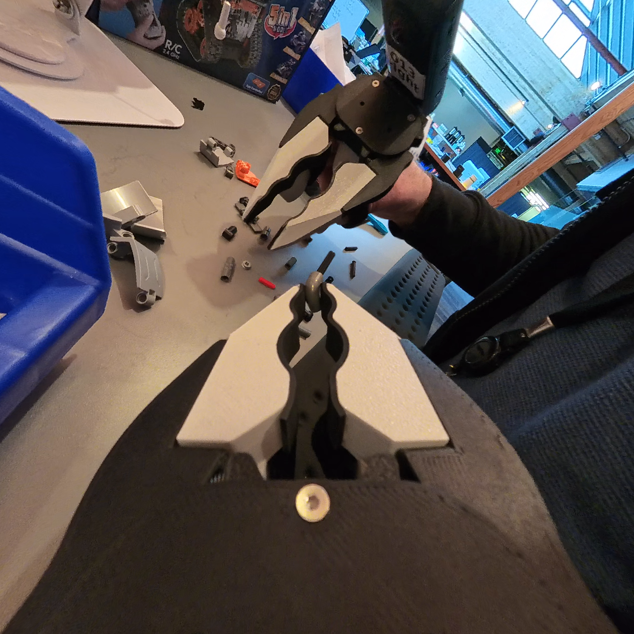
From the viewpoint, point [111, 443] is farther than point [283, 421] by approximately 5.9 cm.
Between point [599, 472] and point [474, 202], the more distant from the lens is point [474, 202].
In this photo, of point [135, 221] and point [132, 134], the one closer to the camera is point [135, 221].
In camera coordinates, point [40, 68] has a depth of 21.0 cm.
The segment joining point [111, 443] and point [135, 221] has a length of 13.7 cm.
